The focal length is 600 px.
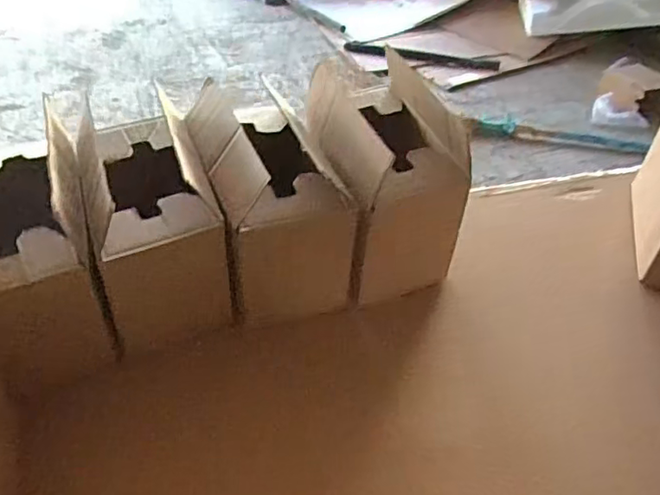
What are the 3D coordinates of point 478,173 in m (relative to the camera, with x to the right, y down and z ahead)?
(0.608, -0.303, 2.499)

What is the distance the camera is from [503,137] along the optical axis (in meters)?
2.694

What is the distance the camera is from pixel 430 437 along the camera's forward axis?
70.8 cm

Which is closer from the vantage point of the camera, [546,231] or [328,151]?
[328,151]

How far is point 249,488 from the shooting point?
0.707 metres

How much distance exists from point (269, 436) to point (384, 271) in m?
0.244

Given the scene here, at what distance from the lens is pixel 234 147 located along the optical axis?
63.2cm

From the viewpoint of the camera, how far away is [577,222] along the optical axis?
0.886 meters

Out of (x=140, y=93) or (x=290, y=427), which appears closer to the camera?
(x=290, y=427)

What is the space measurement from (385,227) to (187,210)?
0.771ft

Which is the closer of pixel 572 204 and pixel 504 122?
pixel 572 204

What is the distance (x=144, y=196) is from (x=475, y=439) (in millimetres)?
458

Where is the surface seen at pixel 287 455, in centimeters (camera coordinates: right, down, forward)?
(-5.1, 25.1, 72.1)

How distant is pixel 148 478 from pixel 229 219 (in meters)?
0.318

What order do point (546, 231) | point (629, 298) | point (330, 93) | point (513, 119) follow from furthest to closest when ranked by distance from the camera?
point (513, 119)
point (546, 231)
point (629, 298)
point (330, 93)

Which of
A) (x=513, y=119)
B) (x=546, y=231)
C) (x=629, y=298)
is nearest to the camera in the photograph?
(x=629, y=298)

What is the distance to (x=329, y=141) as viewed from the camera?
2.385 ft

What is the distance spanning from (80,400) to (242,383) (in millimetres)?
186

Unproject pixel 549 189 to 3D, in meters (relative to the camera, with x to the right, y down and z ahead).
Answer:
(0.339, -0.089, 0.951)

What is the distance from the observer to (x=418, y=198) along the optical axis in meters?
0.699

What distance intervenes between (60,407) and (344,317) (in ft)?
1.119

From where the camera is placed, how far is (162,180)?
0.657m

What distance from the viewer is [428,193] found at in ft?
2.284
